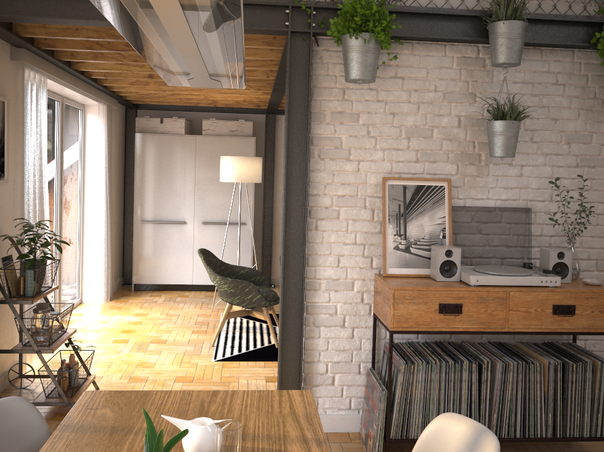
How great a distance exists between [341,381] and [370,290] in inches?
22.5

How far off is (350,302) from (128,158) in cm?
523

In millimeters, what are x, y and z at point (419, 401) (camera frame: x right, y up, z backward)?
(626, -934, -3238)

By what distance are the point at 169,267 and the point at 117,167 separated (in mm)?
1419

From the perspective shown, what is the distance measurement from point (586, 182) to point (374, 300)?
150 centimetres

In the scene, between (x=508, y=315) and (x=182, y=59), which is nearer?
(x=182, y=59)

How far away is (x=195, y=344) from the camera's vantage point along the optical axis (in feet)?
17.7

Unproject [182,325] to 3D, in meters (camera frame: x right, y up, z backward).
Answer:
(-1.19, -0.99, -6.04)

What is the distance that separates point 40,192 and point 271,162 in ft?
12.9

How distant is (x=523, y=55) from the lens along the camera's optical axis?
357cm

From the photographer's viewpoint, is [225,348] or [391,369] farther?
[225,348]

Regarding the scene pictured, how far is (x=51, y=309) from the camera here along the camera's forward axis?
4163mm

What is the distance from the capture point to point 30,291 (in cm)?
375

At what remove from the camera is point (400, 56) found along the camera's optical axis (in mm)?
3508

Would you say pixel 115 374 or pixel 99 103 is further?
pixel 99 103

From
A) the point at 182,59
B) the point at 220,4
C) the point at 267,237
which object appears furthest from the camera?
the point at 267,237

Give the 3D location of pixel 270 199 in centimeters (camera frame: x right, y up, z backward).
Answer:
(-43, 36, -816)

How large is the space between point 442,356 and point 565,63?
1910 millimetres

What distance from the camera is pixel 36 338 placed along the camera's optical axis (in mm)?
3771

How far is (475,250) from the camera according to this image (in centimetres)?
362

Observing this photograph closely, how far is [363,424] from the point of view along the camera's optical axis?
11.6ft

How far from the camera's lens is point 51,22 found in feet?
10.9

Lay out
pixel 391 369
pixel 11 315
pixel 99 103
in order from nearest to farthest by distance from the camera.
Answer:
pixel 391 369, pixel 11 315, pixel 99 103
